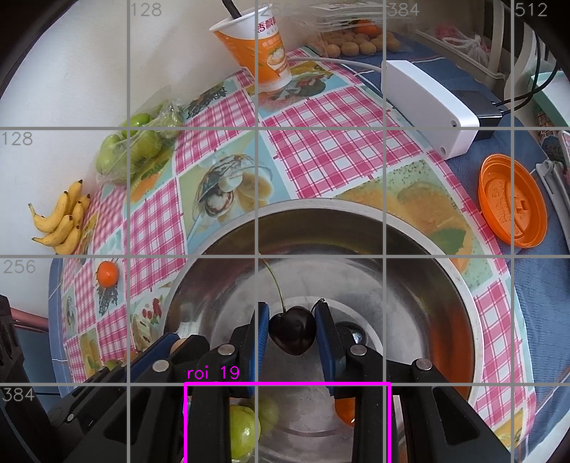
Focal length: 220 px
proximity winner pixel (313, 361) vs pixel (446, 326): pixel (446, 326)
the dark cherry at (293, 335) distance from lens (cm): 11.4
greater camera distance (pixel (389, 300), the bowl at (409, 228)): pixel (389, 300)
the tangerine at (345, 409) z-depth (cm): 10.2
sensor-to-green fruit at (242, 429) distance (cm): 11.2
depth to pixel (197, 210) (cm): 20.9
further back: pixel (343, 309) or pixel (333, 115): pixel (333, 115)
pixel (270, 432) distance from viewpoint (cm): 13.1
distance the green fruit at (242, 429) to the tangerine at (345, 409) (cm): 7.4
